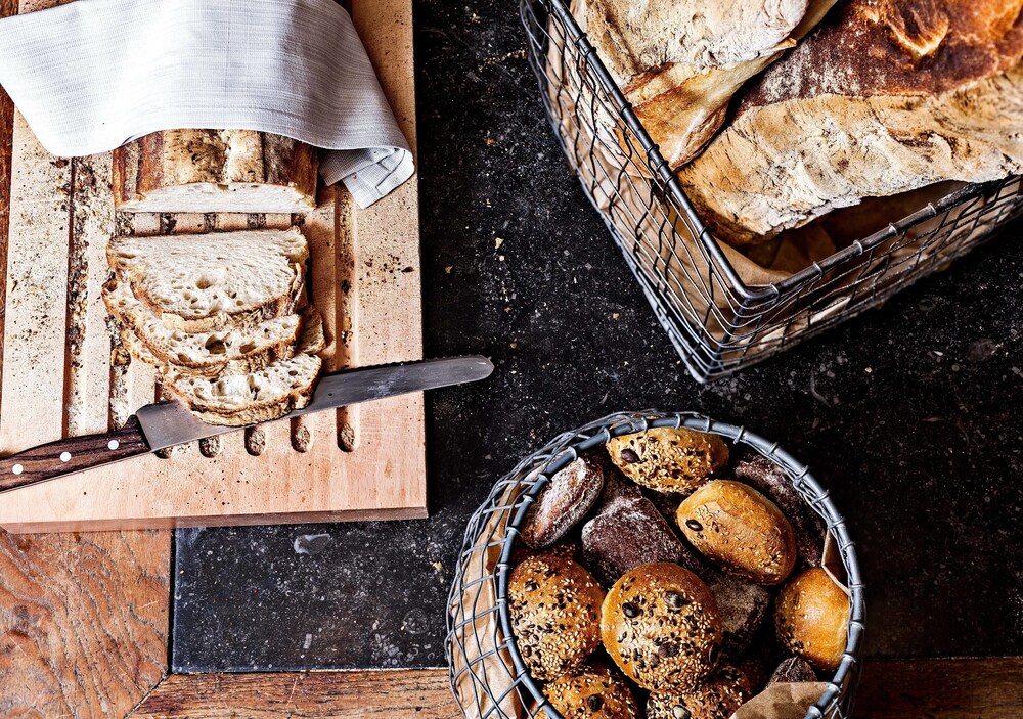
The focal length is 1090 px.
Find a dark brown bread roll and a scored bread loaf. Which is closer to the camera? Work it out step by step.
Dark brown bread roll: at (554, 615), depth ≈ 64.5 cm
Scored bread loaf: at (214, 173), depth ≈ 77.5 cm
Compare the depths: 64.5 < 77.5
Closer to the camera: dark brown bread roll
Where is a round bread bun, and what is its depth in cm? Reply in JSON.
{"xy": [662, 626], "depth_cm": 61.8}
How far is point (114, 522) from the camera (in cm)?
79.7
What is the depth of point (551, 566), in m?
0.66
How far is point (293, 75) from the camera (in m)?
0.79
